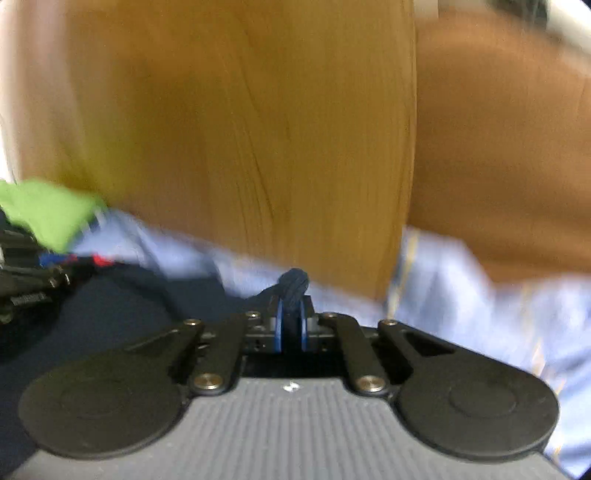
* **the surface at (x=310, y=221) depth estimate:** 24 cm.
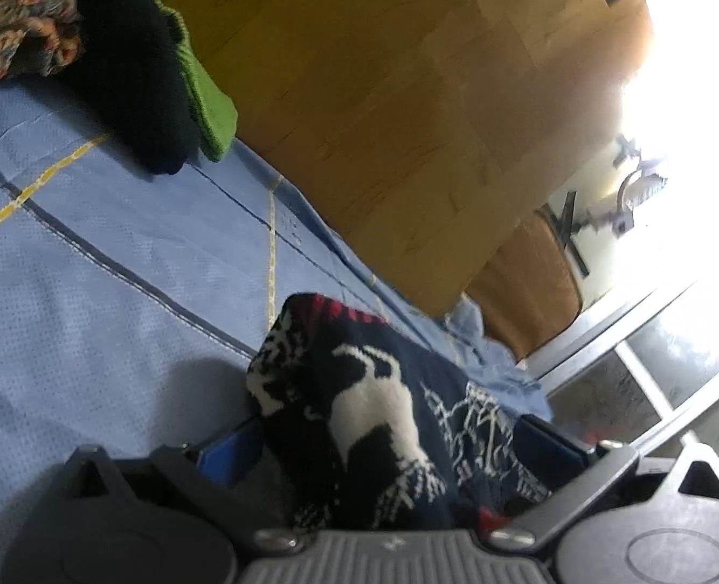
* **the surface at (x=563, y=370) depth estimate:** 78 cm.
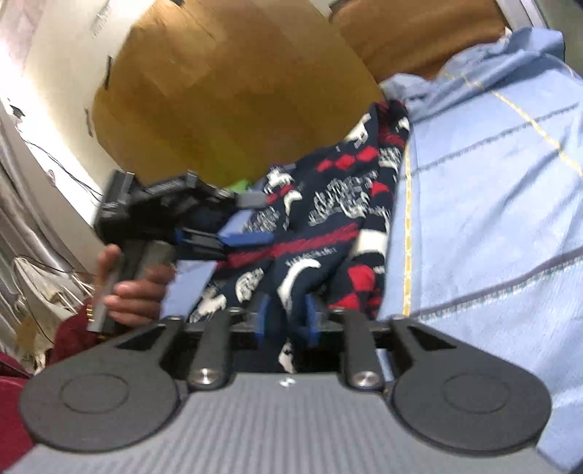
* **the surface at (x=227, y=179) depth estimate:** 71 cm.
